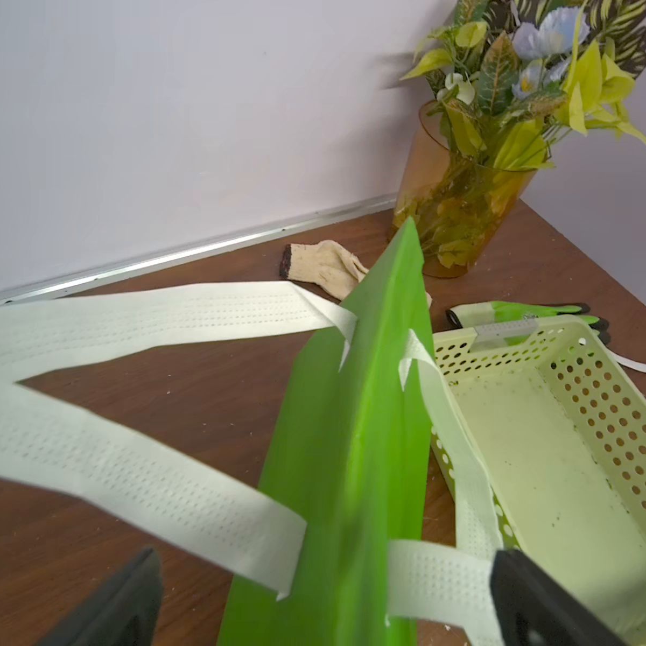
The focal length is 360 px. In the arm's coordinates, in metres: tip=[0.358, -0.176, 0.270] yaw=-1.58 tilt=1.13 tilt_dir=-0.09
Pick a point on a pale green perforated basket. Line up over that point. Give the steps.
Pale green perforated basket: pixel (610, 507)
Spot straight below the gripper: (305, 576)
Error right in the image ~ 0.349 m
Error up in the image ~ 0.087 m
Image right, in the arm's axes = (cos(yaw), sin(yaw)) = (cos(-1.58), sin(-1.58)) = (-0.009, -1.000)
Image up, in the arm's axes = (-sin(yaw), cos(yaw)) = (1.000, -0.009)
Move = error right * image right + error up * image up = 0.349 * (-0.009, -1.000) + 0.087 * (1.000, -0.009) = (0.084, -0.350) m
Target = tip + move = (0.358, -0.176) + (0.084, -0.350) = (0.442, -0.526) m
Distance to move = sqrt(0.084**2 + (-0.350)**2) = 0.360 m
Lined up already (within 0.02 m)? 0.360 >= 0.02, so no
